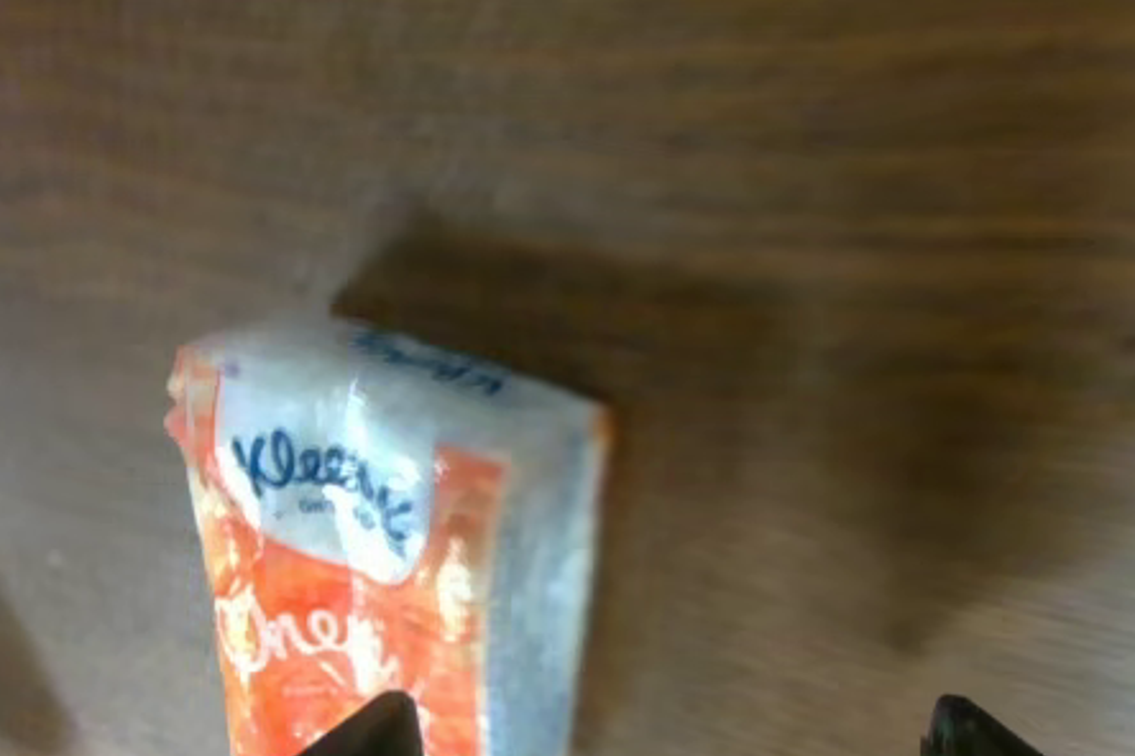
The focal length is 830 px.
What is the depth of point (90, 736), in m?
0.22
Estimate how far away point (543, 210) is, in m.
0.10
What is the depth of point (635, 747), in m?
0.13
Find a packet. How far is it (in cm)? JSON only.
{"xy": [394, 466], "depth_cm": 9.7}
